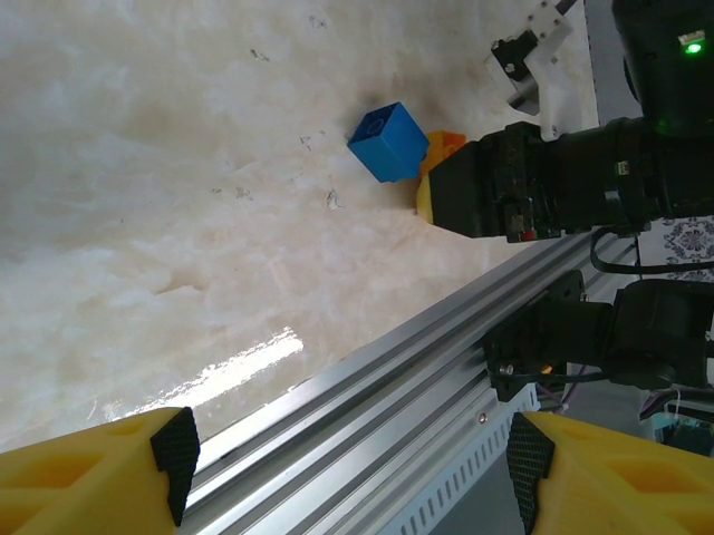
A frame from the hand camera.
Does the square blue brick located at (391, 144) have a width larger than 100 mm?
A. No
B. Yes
A

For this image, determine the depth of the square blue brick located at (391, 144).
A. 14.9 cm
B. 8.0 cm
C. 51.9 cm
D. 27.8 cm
D

